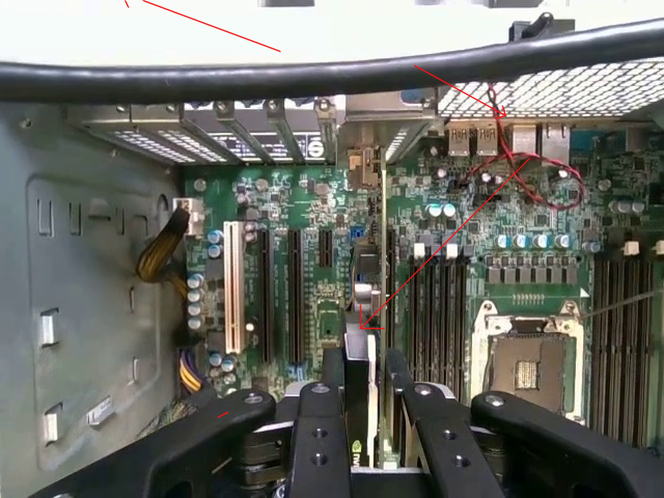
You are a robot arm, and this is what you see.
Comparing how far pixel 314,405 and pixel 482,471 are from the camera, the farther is pixel 314,405.
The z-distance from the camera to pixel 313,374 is 27.8 cm.
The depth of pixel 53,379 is 15.9 cm.
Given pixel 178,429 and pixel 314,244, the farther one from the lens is pixel 314,244.
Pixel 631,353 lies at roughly 27.3 cm from the camera.
